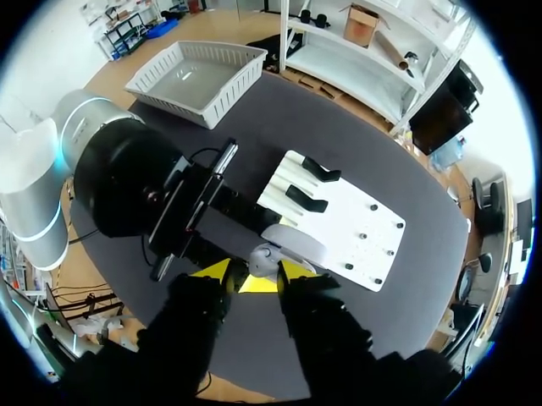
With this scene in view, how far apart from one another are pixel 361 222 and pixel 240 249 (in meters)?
0.22

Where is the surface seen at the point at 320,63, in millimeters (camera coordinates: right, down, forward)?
(537, -1195, 1192)

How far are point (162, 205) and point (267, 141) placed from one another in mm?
266

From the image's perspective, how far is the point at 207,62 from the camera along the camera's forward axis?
414 mm

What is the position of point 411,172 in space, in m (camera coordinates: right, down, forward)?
(0.367, -0.059, 0.317)

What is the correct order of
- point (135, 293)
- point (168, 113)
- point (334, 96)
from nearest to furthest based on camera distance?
point (135, 293) → point (168, 113) → point (334, 96)

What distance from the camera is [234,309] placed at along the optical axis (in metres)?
0.27

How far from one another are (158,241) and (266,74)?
0.47 metres

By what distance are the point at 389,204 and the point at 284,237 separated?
320 mm

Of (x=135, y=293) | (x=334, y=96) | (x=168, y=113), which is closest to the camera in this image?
(x=135, y=293)

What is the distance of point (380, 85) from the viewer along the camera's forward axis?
112.4cm

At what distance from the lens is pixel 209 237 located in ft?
0.98

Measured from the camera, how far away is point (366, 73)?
1160 millimetres

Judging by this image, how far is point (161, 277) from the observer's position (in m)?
0.12

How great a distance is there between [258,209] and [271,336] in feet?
0.90

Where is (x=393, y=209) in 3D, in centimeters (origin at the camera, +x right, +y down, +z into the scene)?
(27.9, 2.6, 29.9)

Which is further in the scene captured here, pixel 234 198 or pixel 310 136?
pixel 310 136

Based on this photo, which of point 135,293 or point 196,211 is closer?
point 196,211

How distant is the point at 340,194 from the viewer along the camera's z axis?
30.4 centimetres

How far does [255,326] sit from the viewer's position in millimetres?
259

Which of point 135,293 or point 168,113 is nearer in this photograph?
point 135,293

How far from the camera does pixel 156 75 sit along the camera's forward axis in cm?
39.3

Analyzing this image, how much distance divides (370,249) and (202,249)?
0.971 ft
